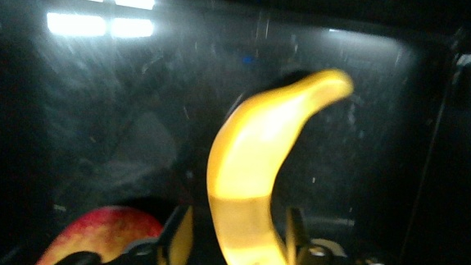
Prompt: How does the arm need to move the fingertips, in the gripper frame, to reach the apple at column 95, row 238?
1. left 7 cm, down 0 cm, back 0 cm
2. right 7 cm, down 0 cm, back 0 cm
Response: 1

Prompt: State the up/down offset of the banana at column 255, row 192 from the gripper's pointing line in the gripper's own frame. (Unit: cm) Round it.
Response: Up 2 cm.

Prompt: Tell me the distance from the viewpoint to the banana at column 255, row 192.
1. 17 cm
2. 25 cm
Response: 1

